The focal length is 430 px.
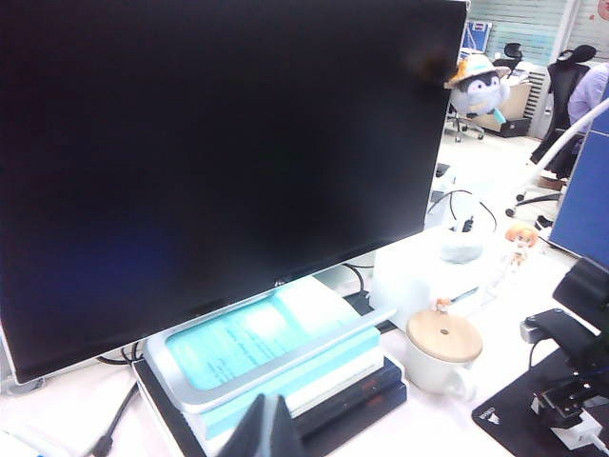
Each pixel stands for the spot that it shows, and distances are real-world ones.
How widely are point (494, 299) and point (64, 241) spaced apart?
729 mm

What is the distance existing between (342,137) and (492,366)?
43.8 centimetres

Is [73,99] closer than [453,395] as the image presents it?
Yes

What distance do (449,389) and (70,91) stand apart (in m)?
0.549

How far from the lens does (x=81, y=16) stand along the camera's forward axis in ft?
0.945

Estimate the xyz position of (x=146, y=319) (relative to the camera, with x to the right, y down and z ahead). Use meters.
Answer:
(-0.157, 0.085, 0.408)

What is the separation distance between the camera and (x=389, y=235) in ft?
1.979

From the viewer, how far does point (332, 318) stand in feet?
1.915

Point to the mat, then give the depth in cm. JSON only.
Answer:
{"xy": [520, 424], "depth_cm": 56.9}

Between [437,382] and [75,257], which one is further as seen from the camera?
[437,382]

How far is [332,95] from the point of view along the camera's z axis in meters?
0.441

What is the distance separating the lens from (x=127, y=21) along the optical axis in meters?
0.305

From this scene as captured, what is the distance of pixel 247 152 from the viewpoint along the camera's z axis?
40.5 centimetres

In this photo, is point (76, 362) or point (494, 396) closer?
point (76, 362)

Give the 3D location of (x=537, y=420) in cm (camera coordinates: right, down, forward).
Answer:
(29.9, 25.4, 57.7)

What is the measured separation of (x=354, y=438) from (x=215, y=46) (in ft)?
1.528

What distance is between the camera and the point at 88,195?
1.093ft

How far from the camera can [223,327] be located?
1.828 ft
